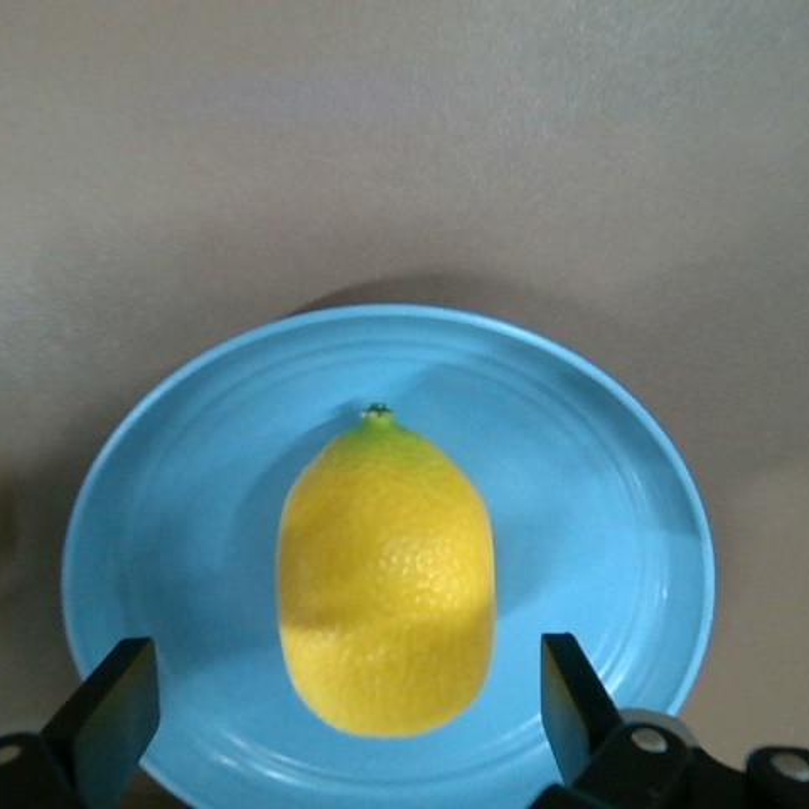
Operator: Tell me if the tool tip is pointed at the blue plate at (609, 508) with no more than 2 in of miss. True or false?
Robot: false
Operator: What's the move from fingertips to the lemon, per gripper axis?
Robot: 0.3 in to the right / 0.7 in up / 0.0 in back
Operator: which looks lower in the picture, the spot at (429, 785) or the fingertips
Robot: the spot at (429, 785)
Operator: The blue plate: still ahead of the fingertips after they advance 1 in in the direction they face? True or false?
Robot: true
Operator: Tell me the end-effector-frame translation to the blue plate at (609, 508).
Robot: 3.1 in to the right / 0.9 in up / 1.7 in forward
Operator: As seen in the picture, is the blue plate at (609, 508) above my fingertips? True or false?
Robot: true
